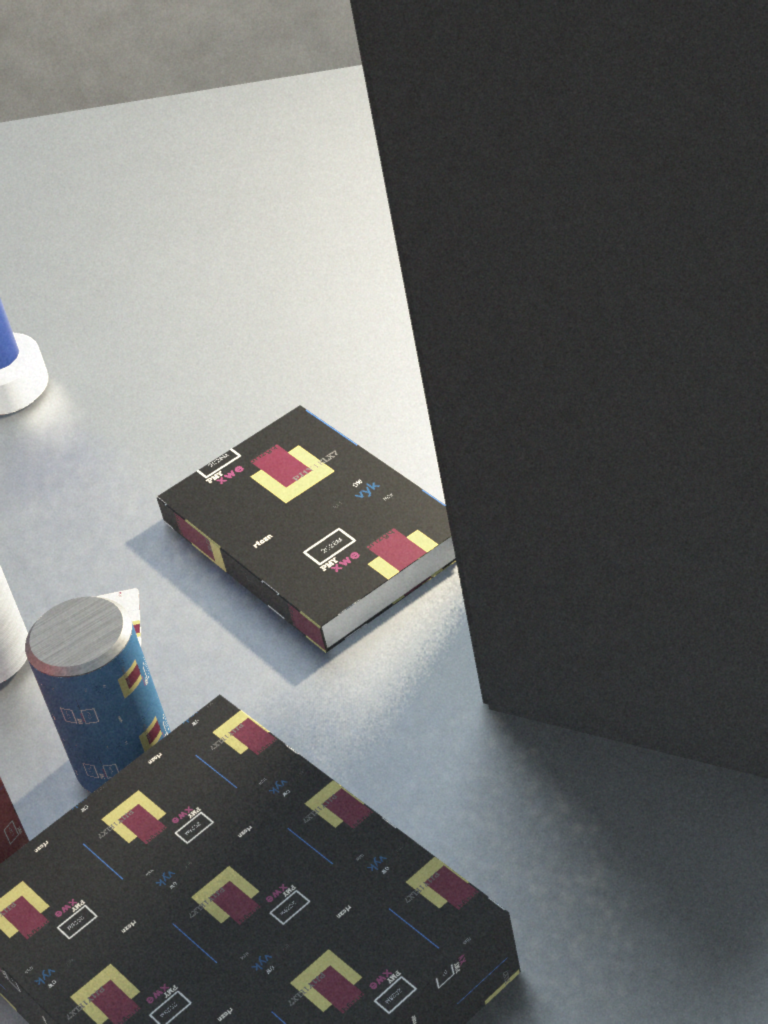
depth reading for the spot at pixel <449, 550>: 53 inches
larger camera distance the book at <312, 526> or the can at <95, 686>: the book
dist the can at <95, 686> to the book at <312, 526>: 10 inches
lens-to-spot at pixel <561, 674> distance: 47 inches
